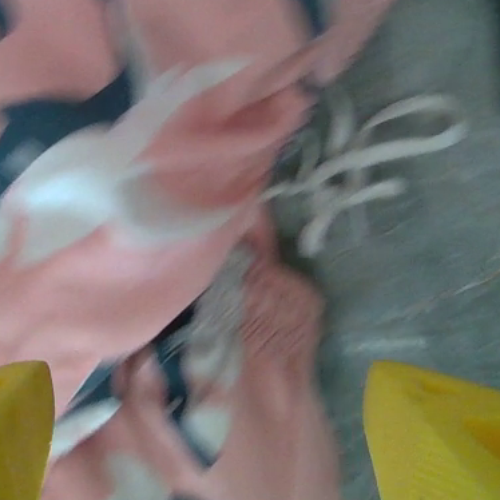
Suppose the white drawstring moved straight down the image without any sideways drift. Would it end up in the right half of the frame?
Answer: Yes.
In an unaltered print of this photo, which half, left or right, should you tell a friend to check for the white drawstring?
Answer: Right.
